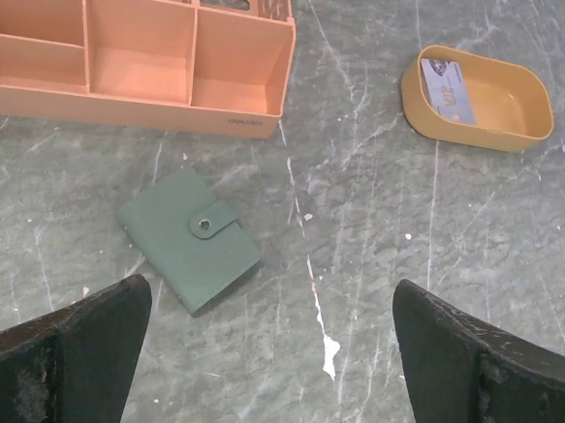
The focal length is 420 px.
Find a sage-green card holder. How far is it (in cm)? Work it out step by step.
Position in the image: (196, 246)
Opposite edges: (152, 187), (229, 283)
Span in the image = √((229 − 152)² + (283 − 187)²) = 123 px
Real span ≈ 10.5 cm
Distance from the camera = focal length × real span ÷ span in the image = 420 × 10.5 ÷ 123 = 35.9 cm
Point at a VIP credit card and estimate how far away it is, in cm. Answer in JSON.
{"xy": [450, 101], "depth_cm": 47.1}
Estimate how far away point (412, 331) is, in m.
0.124
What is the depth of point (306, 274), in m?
0.391
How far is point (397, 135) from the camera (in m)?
0.473
